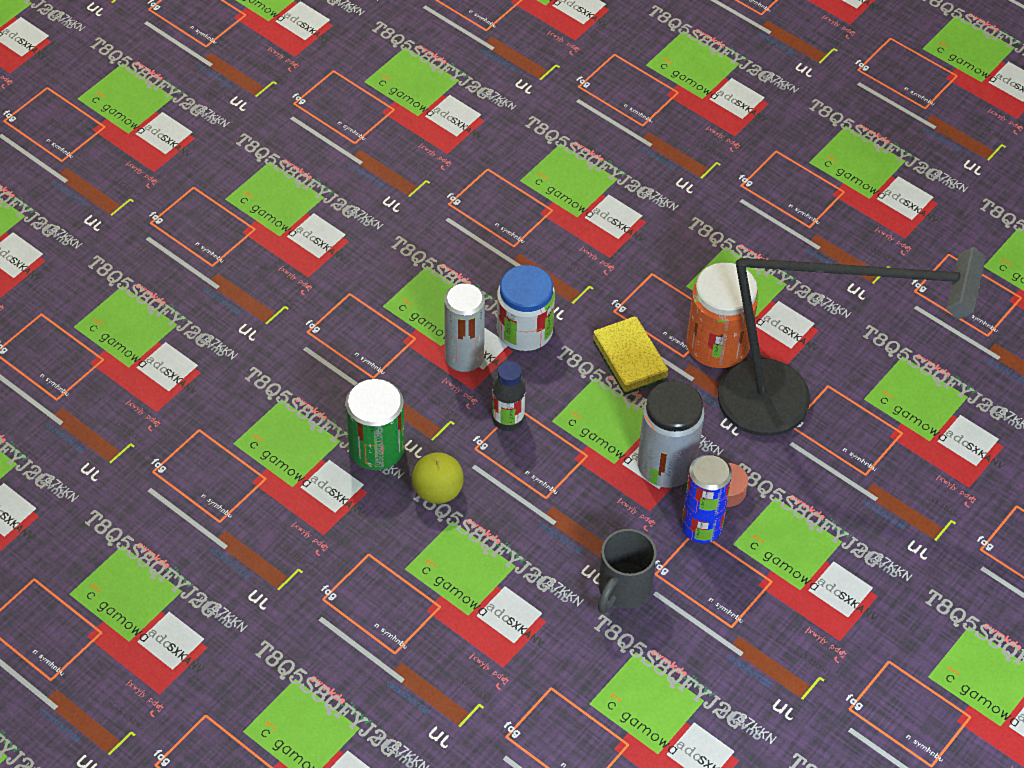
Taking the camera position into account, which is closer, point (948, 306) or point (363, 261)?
point (948, 306)

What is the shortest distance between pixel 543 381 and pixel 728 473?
0.351 m

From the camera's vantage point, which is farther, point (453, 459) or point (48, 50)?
point (48, 50)

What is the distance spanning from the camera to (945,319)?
314.5 centimetres

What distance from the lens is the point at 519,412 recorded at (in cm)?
299.5

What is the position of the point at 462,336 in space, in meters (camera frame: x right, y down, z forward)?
(-0.065, -0.063, 3.007)

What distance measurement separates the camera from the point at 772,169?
3299mm

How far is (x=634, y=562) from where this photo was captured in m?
2.897

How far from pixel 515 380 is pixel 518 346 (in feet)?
0.496

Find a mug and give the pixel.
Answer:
[626, 570]

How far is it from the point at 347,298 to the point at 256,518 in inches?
14.75

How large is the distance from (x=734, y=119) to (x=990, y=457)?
66.9 centimetres

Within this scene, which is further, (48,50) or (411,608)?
(48,50)

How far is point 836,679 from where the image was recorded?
281.4 centimetres

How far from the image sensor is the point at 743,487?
9.655 feet

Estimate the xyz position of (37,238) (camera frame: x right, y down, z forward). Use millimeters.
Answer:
(-667, -204, 3197)

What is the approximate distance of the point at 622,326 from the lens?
3096 mm

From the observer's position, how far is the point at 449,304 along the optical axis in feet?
9.760
